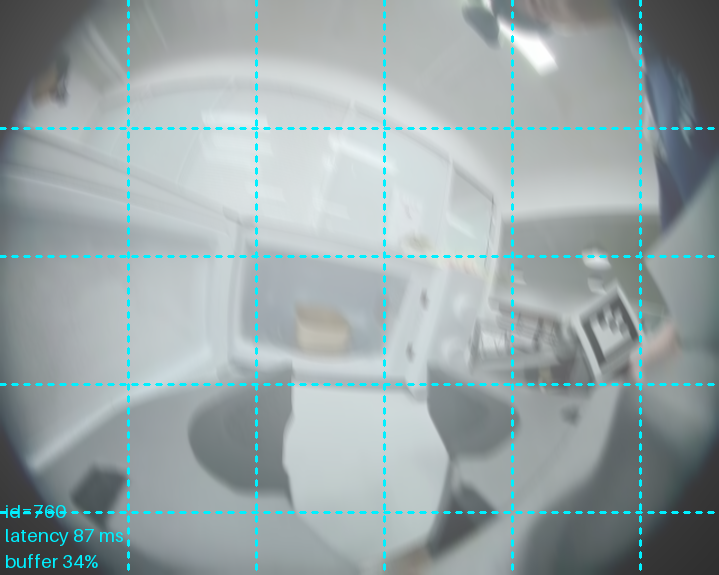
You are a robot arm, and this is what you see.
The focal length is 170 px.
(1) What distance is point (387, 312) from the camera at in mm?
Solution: roughly 370 millimeters
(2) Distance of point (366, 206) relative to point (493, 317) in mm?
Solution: roughly 1117 millimeters
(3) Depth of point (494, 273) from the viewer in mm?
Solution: roughly 1853 millimeters
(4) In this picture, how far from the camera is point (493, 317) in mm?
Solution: roughly 425 millimeters
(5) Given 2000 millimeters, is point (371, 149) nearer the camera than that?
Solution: yes
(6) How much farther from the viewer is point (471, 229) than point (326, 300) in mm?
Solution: roughly 1210 millimeters
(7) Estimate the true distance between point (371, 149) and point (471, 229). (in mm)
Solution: roughly 1407 millimeters
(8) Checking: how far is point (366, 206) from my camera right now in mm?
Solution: roughly 1213 millimeters
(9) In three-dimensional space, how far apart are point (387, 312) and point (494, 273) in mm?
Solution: roughly 2235 millimeters
